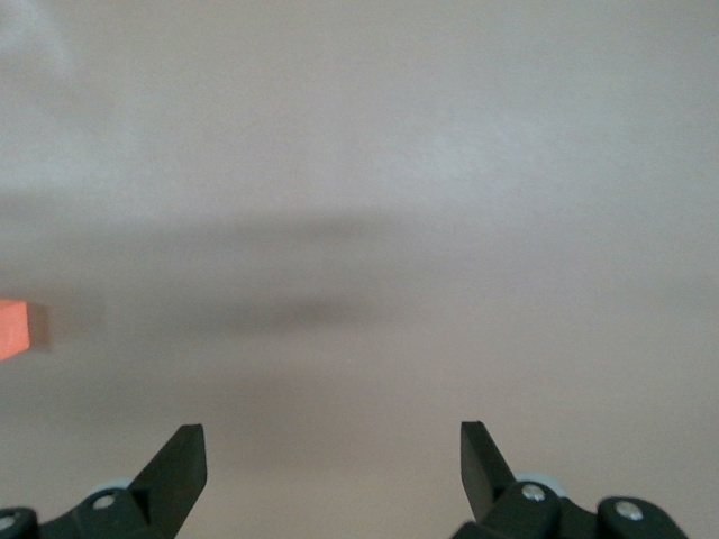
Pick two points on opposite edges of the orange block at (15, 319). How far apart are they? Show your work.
Physical size: about 7.0 cm
Opposite edges: (15, 300), (15, 354)
Apparent size = 354 - 300 = 54 px
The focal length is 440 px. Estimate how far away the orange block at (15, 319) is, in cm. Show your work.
Depth = focal length * physical size / apparent size = 440 * 7.0 / 54 = 57.0 cm
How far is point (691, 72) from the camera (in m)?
0.437
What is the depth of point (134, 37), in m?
0.481
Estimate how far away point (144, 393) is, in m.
0.564
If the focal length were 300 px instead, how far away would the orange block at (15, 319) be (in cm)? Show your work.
Depth = focal length * physical size / apparent size = 300 * 7.0 / 54 = 38.9 cm
